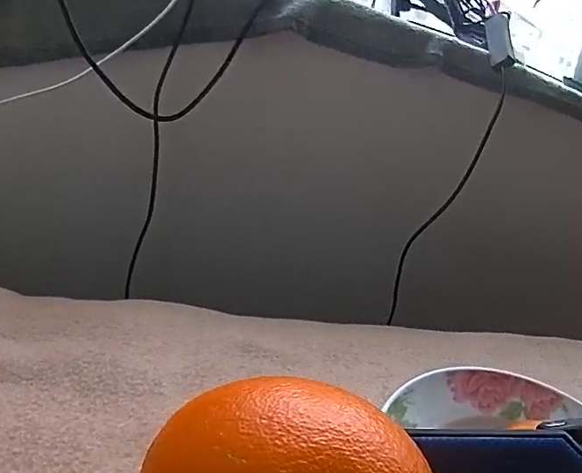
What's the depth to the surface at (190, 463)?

10cm

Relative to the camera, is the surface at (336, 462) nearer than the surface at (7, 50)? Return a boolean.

true

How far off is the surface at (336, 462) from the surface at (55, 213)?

37cm

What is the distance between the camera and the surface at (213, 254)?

45cm

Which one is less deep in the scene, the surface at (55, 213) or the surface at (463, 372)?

the surface at (463, 372)

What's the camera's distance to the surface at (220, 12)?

38cm

